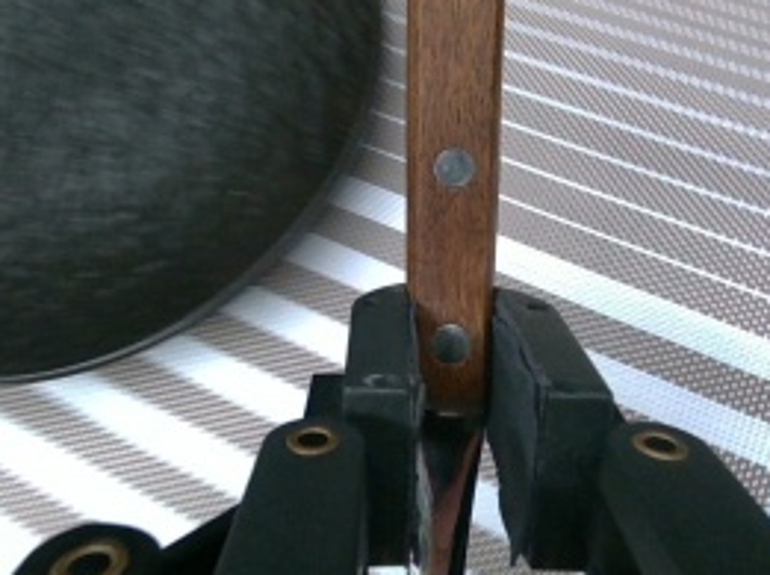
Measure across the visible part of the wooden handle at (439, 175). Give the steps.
Real span ≈ 1.2 cm
Opposite edges: (408, 175), (497, 175)
Span in pixels = 497 - 408 = 89 px
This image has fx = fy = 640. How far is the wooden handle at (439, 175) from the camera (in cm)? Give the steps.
Distance from the camera = focal length * real span / span in pixels = 640 * 1.2 / 89 = 8.6 cm
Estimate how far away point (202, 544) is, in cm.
6.5
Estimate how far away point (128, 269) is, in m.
0.189
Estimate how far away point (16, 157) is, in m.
0.214
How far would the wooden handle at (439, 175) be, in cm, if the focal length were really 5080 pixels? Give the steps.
Distance from the camera = focal length * real span / span in pixels = 5080 * 1.2 / 89 = 68.5 cm
